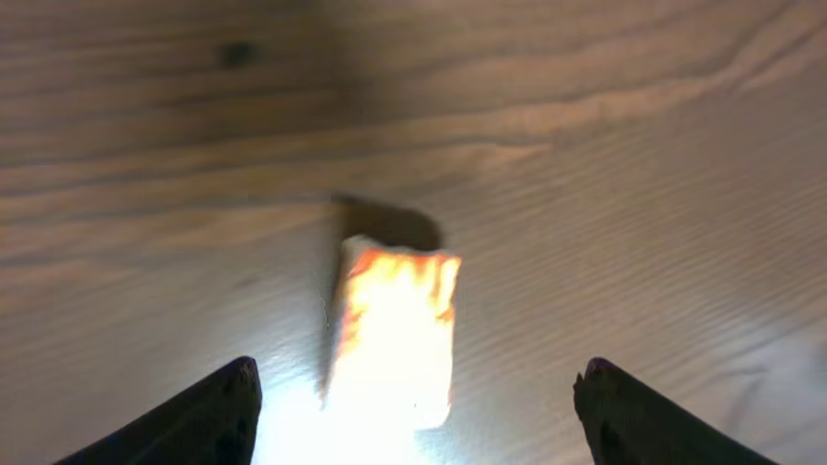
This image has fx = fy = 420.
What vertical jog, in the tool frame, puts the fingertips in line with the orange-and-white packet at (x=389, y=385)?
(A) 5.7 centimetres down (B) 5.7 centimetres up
(A)
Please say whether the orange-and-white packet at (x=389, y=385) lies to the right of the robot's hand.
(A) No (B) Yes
(A)
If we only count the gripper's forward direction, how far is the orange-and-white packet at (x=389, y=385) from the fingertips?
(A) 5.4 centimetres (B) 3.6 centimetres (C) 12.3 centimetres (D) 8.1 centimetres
(A)
